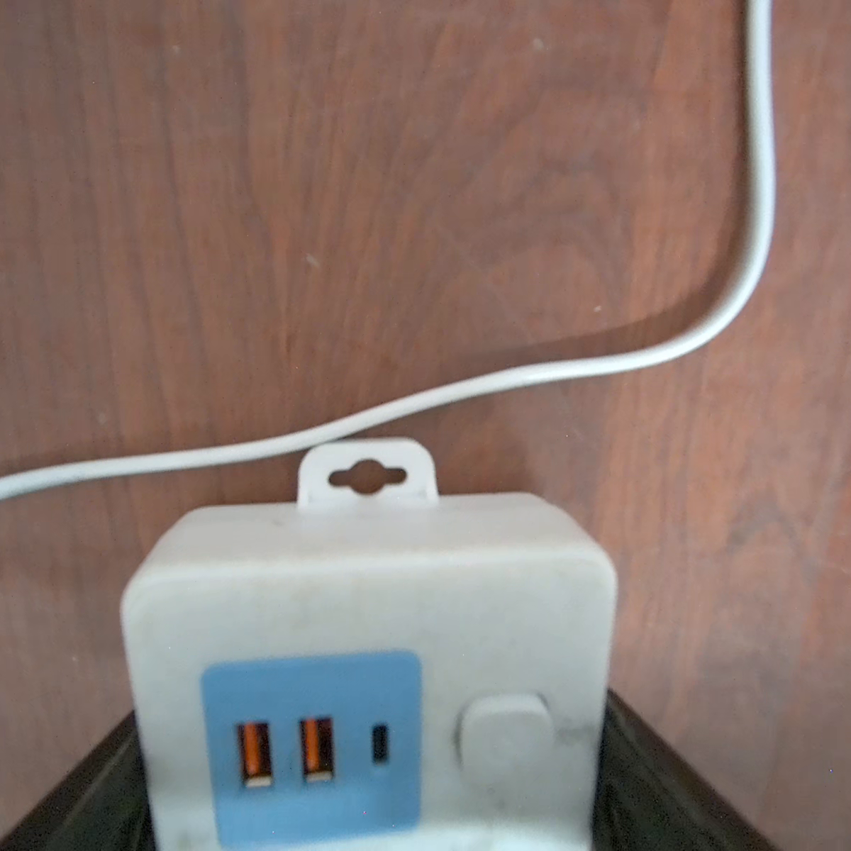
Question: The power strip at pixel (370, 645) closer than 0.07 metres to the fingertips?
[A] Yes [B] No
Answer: A

